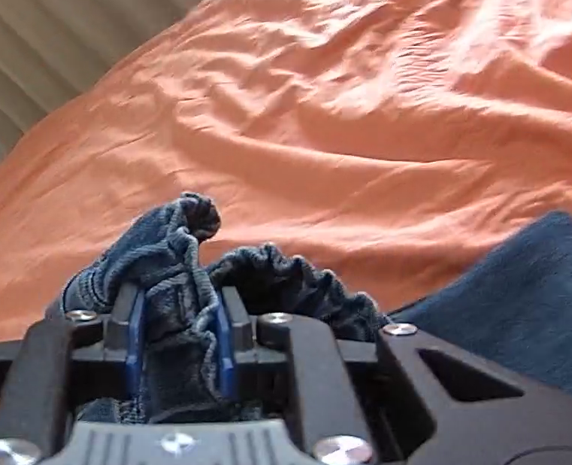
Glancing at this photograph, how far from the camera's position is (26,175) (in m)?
0.892

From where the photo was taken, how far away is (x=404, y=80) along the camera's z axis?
41.7cm

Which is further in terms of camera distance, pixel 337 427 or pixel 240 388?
pixel 240 388

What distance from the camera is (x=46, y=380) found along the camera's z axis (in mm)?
70

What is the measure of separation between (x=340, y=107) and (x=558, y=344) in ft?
0.930

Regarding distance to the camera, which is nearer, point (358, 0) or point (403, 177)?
point (403, 177)

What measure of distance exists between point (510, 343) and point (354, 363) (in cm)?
19.3

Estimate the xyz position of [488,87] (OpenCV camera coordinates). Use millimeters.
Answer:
(144, -94, 361)

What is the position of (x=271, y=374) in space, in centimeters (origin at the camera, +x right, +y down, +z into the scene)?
(-0.2, 2.4, 9.1)

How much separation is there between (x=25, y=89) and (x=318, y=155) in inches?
56.22

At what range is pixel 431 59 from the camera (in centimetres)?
42.6

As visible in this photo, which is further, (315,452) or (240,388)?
(240,388)

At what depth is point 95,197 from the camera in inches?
26.27

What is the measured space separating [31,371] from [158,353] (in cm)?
5.3

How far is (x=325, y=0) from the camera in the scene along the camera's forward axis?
612mm

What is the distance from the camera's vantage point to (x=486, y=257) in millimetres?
276

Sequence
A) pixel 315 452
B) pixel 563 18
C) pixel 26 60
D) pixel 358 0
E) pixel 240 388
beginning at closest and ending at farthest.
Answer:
pixel 315 452
pixel 240 388
pixel 563 18
pixel 358 0
pixel 26 60

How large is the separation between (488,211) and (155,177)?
1.273 ft

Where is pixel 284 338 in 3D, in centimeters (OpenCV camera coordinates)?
(0.0, 1.8, 9.3)

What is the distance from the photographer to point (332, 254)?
355 millimetres

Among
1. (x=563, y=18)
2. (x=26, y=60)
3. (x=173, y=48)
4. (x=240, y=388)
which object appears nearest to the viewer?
(x=240, y=388)

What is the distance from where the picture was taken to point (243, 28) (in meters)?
0.698

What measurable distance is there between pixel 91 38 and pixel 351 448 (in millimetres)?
1586
